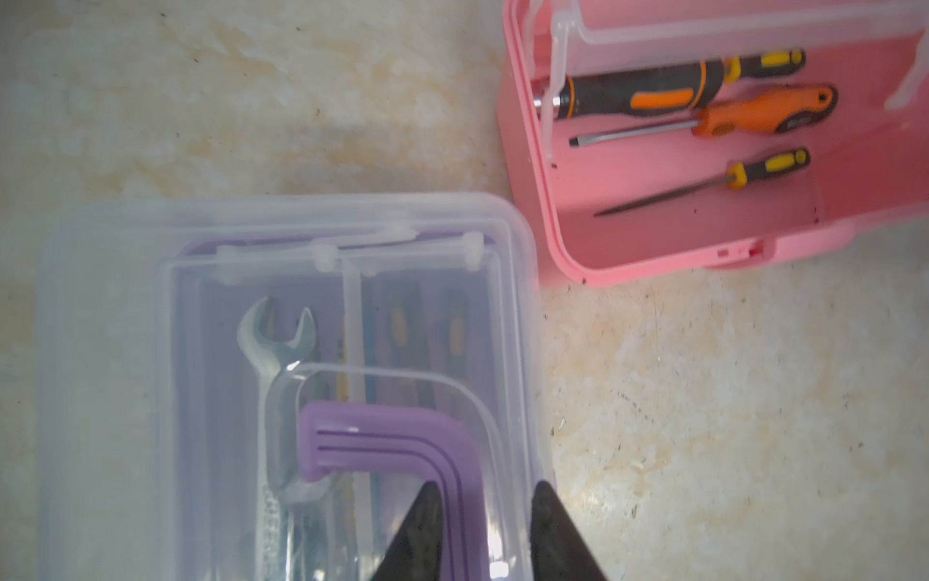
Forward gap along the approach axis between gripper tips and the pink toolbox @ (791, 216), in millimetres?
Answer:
Projected onto the approach axis, the distance from the fingertips to the pink toolbox @ (791, 216) comes to 192 mm.
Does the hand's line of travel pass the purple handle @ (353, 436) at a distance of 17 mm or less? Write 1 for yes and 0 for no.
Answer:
0
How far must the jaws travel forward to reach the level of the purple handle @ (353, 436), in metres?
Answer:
Moving straight along its axis, the tool tip reaches the level of the purple handle @ (353, 436) after 0.006 m.
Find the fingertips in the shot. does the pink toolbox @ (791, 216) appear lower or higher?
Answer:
In the shot, the pink toolbox @ (791, 216) appears higher than the fingertips.
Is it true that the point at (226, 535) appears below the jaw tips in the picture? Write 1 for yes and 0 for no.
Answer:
1.
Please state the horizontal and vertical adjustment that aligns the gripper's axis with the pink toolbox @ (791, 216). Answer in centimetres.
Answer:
The in-plane displacement from the gripper axis to the pink toolbox @ (791, 216) amounts to 24.8 cm to the right and 3.2 cm up.
